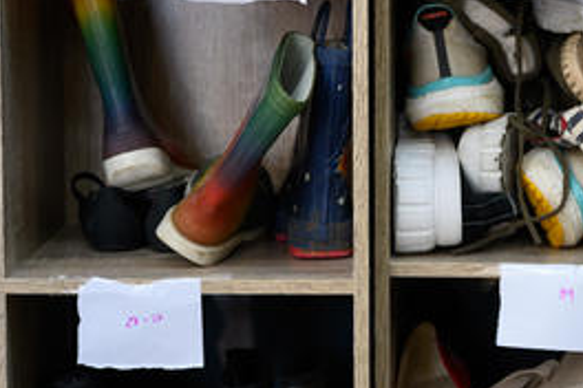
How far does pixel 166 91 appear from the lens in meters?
1.61

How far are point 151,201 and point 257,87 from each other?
0.85ft

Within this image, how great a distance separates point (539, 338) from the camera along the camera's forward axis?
1.30 m

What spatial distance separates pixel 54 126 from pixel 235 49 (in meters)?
0.27

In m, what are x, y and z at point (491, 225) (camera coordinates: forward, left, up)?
(1.37, -0.24, -0.04)

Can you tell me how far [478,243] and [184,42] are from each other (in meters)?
0.51

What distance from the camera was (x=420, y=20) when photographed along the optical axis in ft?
4.57

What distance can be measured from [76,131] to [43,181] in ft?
0.45

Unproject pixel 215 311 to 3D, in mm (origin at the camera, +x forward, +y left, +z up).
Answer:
(1670, 107, -167)

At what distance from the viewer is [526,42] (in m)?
1.40

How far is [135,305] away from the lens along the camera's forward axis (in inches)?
52.3

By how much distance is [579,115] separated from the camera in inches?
52.8

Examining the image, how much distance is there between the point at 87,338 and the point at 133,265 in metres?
0.11

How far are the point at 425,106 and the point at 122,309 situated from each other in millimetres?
428

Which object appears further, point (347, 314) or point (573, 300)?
point (347, 314)

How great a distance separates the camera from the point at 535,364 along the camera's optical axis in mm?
1630

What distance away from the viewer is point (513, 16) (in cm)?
140

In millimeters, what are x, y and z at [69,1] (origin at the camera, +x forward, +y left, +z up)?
(1583, 304, 266)

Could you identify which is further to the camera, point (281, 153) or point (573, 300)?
point (281, 153)

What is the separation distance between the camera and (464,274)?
1.33 meters
